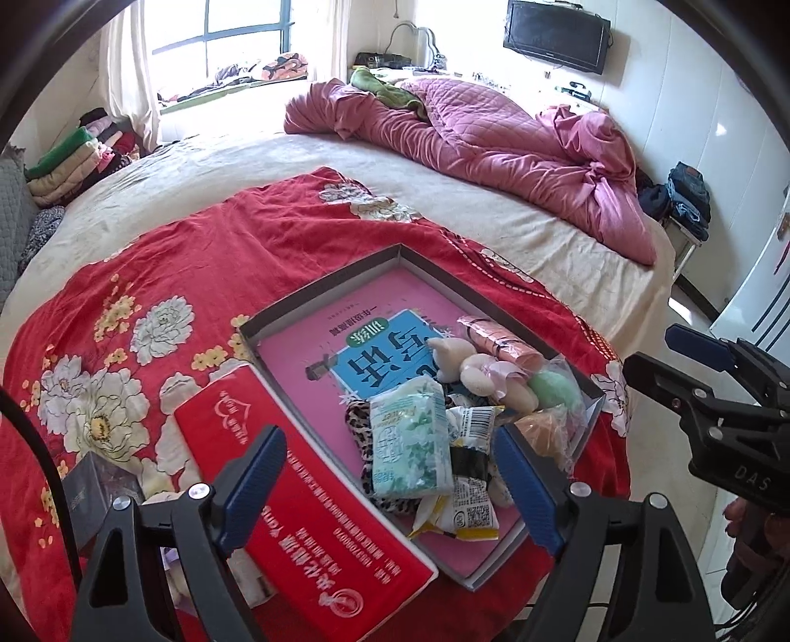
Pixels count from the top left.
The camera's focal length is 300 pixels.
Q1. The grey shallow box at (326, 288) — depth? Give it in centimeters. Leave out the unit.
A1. 32.9

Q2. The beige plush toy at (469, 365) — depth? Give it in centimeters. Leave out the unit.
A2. 24.5

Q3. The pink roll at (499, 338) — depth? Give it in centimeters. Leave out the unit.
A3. 25.6

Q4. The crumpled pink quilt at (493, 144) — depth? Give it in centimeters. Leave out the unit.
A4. 60.1

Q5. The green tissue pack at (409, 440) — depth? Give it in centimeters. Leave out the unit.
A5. 18.1

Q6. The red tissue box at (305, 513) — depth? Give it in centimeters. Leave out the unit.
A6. 13.6

